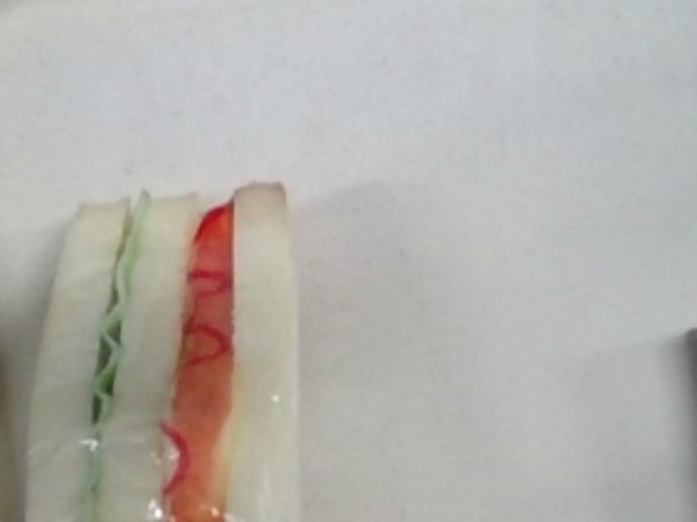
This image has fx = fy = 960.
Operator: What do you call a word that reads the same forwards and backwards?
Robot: A palindrome
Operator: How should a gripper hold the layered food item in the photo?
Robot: Grip it gently so the soft layers aren't squashed.
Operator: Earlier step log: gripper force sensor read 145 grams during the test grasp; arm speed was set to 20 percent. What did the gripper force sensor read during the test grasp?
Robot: The gripper force sensor read 145 grams.
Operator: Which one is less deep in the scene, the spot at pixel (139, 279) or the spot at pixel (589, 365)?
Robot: The spot at pixel (139, 279).
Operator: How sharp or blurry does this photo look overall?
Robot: Slightly blurry and soft
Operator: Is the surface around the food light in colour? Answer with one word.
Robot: Yes
